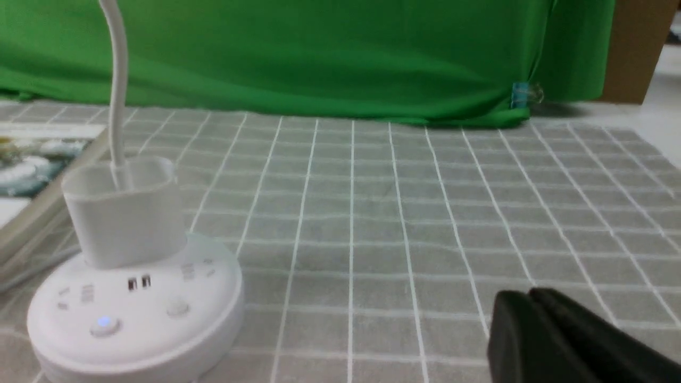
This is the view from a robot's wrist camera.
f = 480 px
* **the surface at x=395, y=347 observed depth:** 32.3 cm
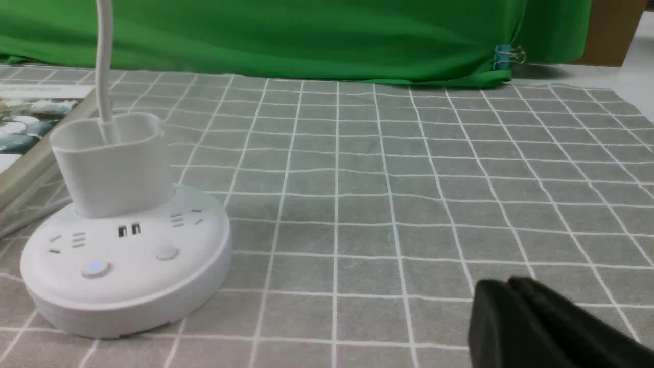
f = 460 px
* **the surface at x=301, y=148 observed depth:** 47.7 cm
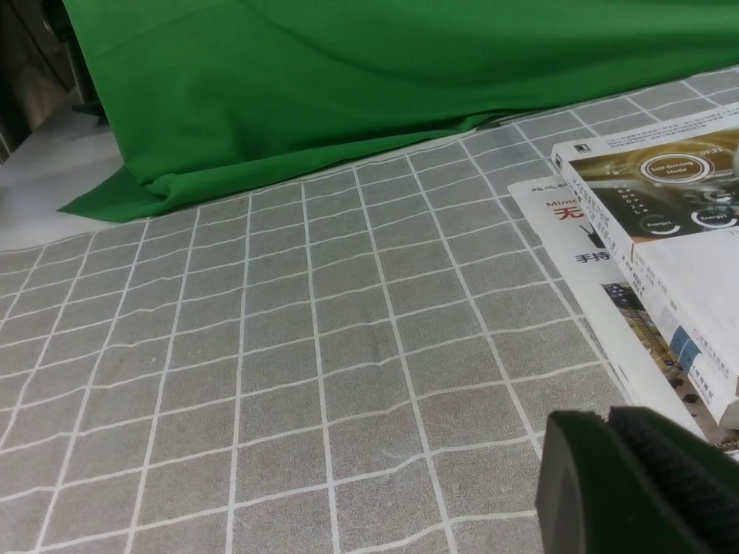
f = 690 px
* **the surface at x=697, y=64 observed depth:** 60.6 cm
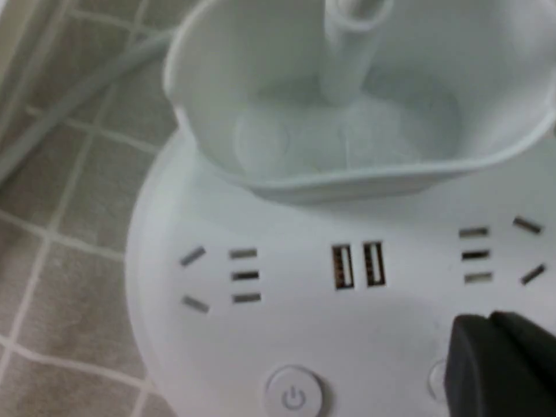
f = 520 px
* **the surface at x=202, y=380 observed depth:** 14.0 cm
